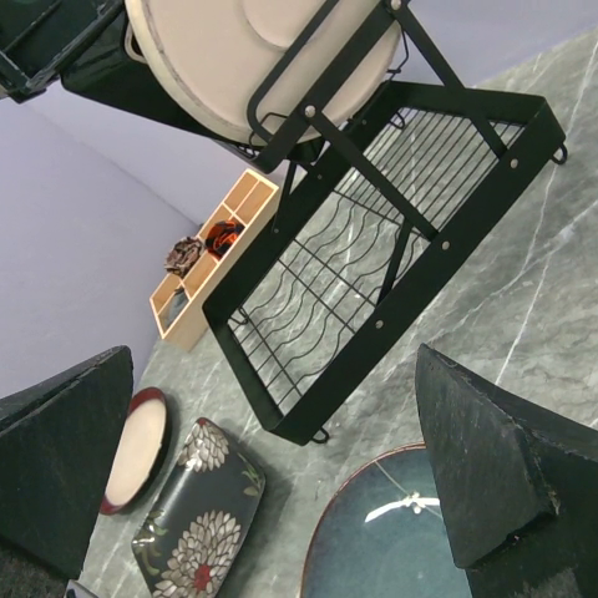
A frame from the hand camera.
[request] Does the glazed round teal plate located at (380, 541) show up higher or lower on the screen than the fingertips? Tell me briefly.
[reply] The glazed round teal plate located at (380, 541) is lower in the image.
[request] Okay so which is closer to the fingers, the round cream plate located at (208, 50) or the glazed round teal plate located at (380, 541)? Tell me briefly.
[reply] closer: the round cream plate
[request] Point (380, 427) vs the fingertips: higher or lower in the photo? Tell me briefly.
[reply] Point (380, 427) is lower in the photo.
